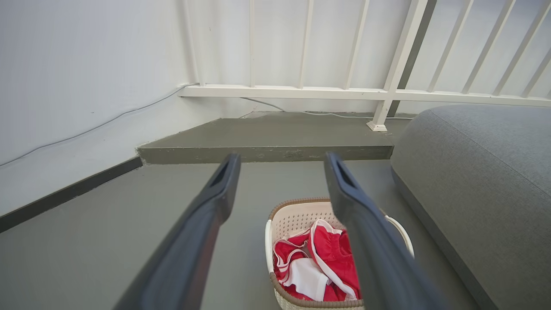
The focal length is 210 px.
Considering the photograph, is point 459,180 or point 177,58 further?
point 177,58

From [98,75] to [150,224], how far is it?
45.1cm

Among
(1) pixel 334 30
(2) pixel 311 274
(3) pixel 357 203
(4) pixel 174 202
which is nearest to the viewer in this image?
(3) pixel 357 203

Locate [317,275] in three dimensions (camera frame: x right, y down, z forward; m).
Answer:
(0.093, 0.280, 0.452)

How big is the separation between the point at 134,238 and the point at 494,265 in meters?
0.82

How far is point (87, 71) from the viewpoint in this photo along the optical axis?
558 mm

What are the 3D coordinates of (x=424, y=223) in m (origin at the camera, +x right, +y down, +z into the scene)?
(0.424, 0.216, 0.578)

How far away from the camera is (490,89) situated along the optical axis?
3.157 ft

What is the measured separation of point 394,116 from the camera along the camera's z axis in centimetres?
113.0

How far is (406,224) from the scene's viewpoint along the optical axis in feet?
2.06

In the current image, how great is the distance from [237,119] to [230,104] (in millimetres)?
81

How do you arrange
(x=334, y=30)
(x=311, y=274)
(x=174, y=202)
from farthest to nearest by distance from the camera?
(x=334, y=30), (x=174, y=202), (x=311, y=274)

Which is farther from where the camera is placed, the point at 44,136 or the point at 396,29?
the point at 396,29

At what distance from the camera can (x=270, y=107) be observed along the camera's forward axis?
1100 millimetres

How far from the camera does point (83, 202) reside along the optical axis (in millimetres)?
640

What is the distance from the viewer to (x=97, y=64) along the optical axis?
0.57m

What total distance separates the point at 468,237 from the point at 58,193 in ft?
3.60

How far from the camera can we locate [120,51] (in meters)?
0.60

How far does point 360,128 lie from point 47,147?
1.13 m

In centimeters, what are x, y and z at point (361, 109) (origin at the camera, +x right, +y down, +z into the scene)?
(47.9, -20.7, 114.8)

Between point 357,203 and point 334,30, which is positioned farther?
point 334,30

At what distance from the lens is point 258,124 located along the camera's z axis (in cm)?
97.1

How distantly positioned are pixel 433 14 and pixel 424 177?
0.82 m
